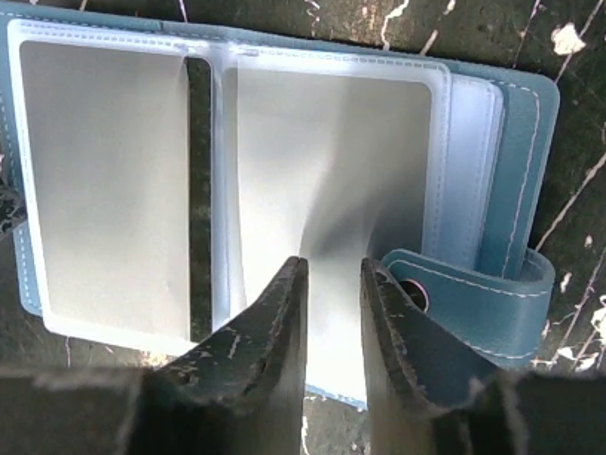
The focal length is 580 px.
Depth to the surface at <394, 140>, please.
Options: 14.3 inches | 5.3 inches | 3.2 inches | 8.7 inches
5.3 inches
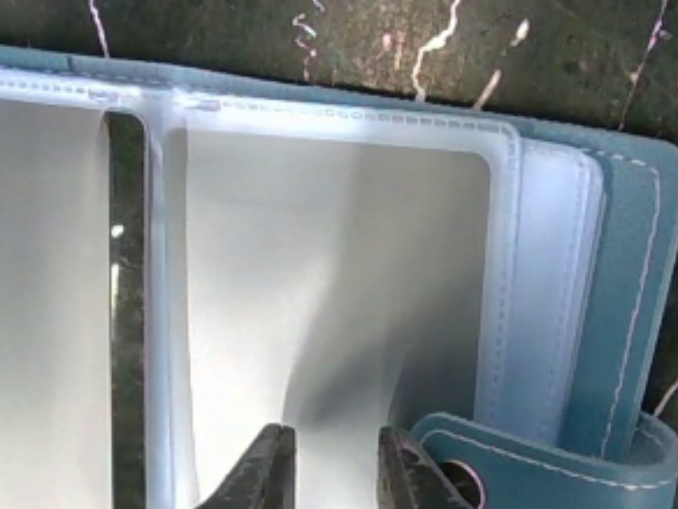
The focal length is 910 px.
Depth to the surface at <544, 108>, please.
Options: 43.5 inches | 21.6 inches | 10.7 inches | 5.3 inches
5.3 inches
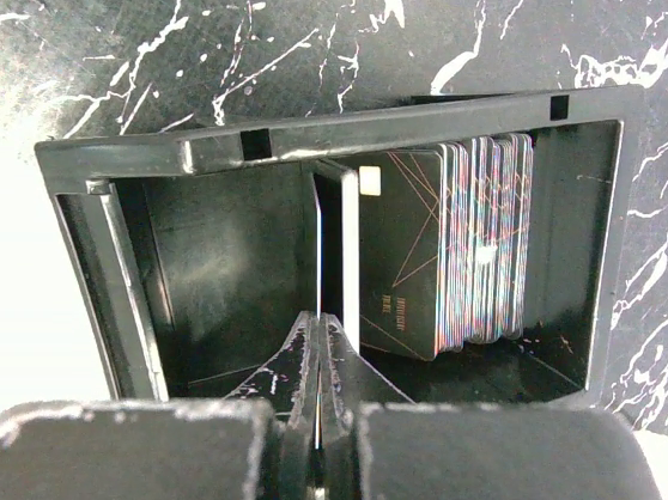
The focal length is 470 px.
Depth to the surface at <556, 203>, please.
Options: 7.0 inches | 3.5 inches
7.0 inches
